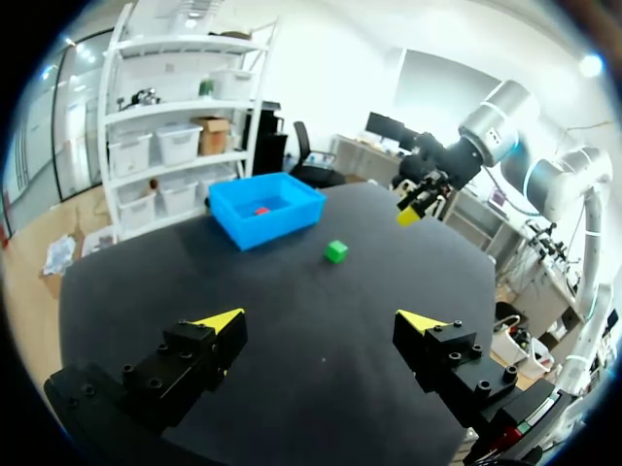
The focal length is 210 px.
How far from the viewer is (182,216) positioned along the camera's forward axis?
50.16 inches

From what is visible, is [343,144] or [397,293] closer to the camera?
[397,293]

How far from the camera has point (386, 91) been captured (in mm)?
2794

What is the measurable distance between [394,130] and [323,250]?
3.092 m

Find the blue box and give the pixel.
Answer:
(264, 210)

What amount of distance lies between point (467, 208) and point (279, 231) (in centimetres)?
304.5

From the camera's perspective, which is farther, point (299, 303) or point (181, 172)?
point (181, 172)

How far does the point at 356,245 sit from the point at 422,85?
3577mm

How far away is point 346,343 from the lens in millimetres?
271

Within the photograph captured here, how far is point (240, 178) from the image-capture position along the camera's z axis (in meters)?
1.639

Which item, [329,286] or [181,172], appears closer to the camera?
[329,286]

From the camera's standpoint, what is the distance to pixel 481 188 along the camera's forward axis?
2120mm

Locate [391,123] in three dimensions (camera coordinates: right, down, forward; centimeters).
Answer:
(111.9, -178.8, 272.4)

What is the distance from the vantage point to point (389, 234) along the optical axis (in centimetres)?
56.7

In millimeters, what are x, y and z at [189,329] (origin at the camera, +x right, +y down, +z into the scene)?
(-53, 37, 65)

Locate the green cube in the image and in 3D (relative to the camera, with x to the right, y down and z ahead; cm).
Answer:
(337, 250), at (3.5, 2.6, 39.9)

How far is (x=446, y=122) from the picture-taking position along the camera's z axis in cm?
240.3

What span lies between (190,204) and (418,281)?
152.3 centimetres

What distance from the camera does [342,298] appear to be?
34.0 cm
